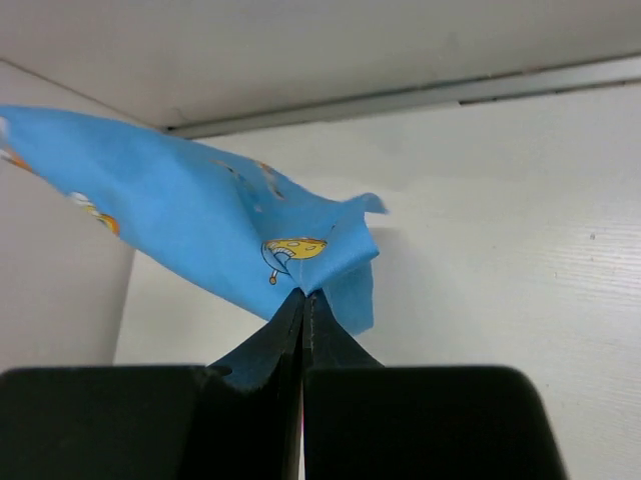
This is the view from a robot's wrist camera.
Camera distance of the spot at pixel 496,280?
40.4 centimeters
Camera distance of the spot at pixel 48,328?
68.1 centimeters
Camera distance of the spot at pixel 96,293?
74.3 centimeters
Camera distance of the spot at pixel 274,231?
18.2 centimeters
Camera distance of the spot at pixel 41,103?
64.8 centimeters
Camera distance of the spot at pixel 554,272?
37.6 centimeters
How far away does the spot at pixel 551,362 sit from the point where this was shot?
36.3 centimeters
